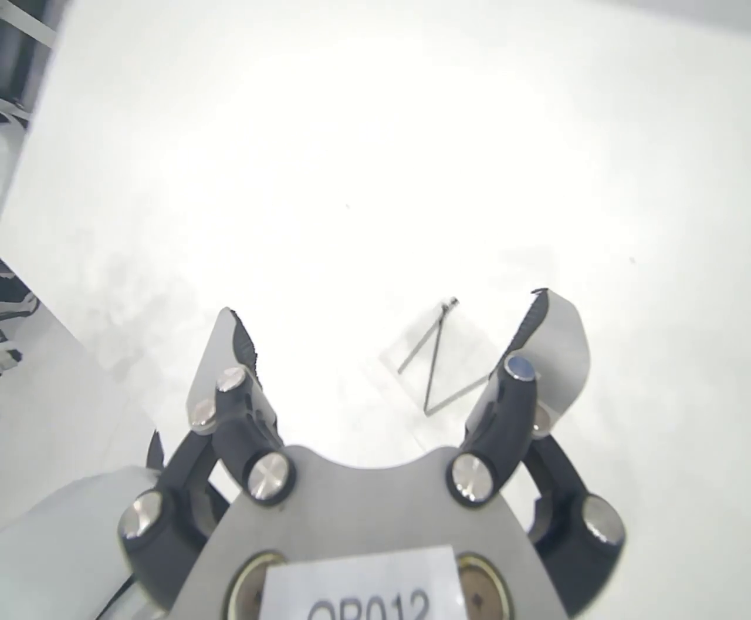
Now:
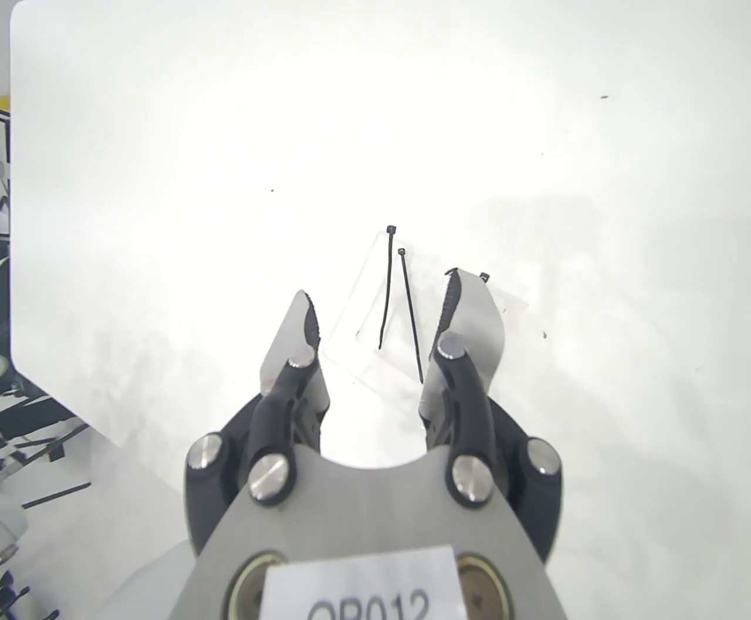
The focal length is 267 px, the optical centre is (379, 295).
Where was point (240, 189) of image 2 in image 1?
[317, 192]
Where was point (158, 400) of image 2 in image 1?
[165, 341]
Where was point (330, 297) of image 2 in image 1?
[369, 316]
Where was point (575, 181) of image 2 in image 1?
[591, 308]
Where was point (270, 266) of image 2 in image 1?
[322, 269]
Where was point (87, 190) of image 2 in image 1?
[148, 116]
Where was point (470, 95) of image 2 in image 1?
[542, 212]
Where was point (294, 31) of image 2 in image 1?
[418, 83]
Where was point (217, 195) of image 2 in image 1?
[291, 186]
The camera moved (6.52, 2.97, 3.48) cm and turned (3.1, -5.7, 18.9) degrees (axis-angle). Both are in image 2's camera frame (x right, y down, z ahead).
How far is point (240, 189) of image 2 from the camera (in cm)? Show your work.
Match in image 1: (317, 192)
Lens distortion: small
Without the rotation = (317, 192) rotated by (-3.1, 5.7, -18.9) degrees = (318, 230)
Parallax in x = 318 - 240 = 78 px
Pixels from centre = 318 - 379 = -61 px
Depth = (focal length * move right - pixels from centre * move ahead) / parallax = (267 * 6.52 - (-61) * 3.48) / 78 = (1740.84 - (-212.28)) / 78 = 1953.12 / 78 = 25.0 cm
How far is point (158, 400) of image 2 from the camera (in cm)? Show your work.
Match in image 1: (165, 341)
Lens distortion: too large to triangulate
Depth ≈ 31.5 cm
